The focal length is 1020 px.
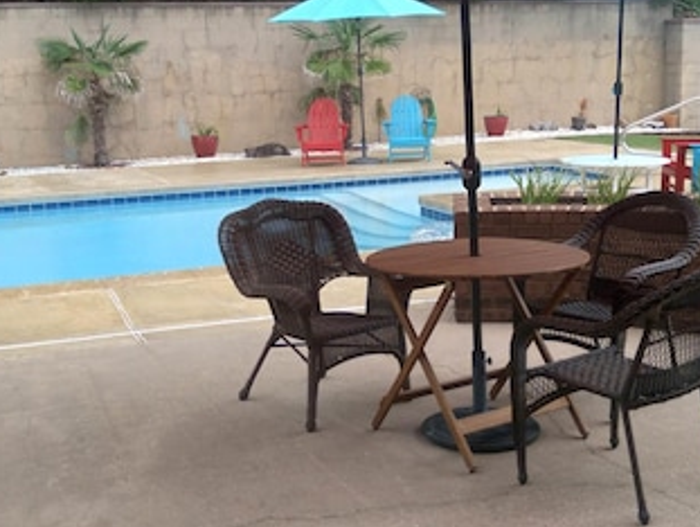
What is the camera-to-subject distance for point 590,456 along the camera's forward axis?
11.9ft

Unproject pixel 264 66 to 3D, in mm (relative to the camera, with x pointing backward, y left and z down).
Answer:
(-14299, 1198, -2767)

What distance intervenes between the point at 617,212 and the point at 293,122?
10.6 metres

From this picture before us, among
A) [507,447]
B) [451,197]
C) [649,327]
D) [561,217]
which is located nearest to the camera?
[649,327]

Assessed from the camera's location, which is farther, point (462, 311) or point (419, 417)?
point (462, 311)

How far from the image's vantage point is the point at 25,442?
3.94 m

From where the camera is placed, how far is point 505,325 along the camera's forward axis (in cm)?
543

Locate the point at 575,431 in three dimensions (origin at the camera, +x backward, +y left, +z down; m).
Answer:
(-3.89, -0.86, 0.64)

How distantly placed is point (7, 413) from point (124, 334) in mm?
1235

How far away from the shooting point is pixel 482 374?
392cm

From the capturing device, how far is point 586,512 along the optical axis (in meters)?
3.16

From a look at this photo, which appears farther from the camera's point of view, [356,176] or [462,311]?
[356,176]

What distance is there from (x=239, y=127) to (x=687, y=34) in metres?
7.39

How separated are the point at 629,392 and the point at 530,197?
109 inches

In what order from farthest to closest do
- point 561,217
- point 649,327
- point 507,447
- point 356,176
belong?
point 356,176
point 561,217
point 507,447
point 649,327

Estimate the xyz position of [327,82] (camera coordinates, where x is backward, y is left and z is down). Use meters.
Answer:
(-14.35, 0.32, -2.56)

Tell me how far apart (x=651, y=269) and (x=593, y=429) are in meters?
0.65

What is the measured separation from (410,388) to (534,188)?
1.80m

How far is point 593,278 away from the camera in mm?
4355

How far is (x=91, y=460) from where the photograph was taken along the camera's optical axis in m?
3.74

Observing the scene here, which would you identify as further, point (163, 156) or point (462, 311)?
point (163, 156)

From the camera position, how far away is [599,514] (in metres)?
3.14

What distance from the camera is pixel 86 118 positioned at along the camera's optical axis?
13.2m
